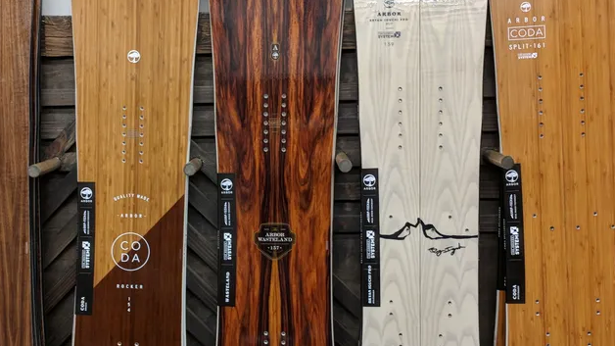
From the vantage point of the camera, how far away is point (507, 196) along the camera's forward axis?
1.75 meters

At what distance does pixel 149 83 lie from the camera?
1.70 m

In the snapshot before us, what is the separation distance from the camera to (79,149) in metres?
1.66

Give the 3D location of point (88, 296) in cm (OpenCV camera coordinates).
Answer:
(-62, 35, 164)

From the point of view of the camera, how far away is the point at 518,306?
1.73m

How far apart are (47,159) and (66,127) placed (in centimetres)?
11

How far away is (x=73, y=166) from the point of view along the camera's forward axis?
1.73m

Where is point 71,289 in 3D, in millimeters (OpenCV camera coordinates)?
(-724, 358, 1769)

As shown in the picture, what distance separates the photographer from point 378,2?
69.6 inches

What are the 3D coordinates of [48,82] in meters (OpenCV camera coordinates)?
(-0.78, -0.27, 1.76)

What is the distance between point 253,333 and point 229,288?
14cm

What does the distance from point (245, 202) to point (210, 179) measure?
18 centimetres

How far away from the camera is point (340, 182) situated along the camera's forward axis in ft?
6.02

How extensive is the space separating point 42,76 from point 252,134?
0.67 m

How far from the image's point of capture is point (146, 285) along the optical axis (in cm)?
166

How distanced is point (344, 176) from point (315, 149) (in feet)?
0.58

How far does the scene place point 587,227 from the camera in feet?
5.76

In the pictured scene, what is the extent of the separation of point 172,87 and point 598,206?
1214 mm
